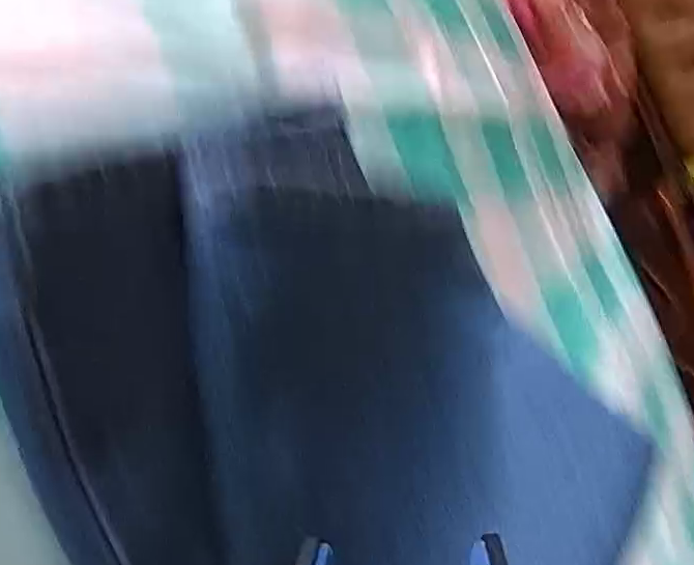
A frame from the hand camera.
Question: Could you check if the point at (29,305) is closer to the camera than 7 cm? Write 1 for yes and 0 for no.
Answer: 0

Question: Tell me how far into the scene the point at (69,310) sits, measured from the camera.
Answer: 11.6 cm

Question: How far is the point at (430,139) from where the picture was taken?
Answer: 27.3 cm

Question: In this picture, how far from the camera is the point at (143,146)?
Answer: 14.3 cm

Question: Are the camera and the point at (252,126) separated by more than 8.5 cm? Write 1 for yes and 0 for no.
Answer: 1

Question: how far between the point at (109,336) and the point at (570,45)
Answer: 80.6 cm

